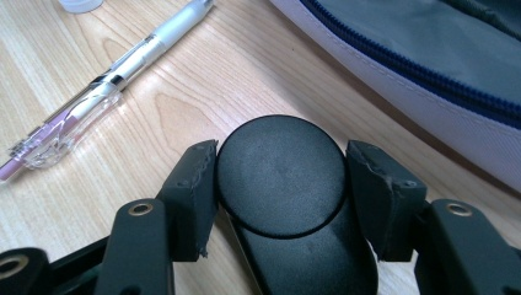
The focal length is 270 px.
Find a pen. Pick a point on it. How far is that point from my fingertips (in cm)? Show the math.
Where the fingertips would meet: pixel (281, 162), depth ≈ 11.2 cm
Pen: pixel (109, 85), depth ≈ 12.8 cm
Ahead = object depth - fingertip depth = 12.8 - 11.2 = 1.6 cm
Right of the fingertips ≈ -8.1 cm
Down from the fingertips ≈ -3.6 cm
Straight-line distance = sqrt(ahead^2 + right^2 + down^2) = sqrt(1.6^2 + (-8.1)^2 + (-3.6)^2) = 9.0 cm
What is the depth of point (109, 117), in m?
0.129
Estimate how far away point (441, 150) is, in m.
0.119
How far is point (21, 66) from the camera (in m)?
0.148
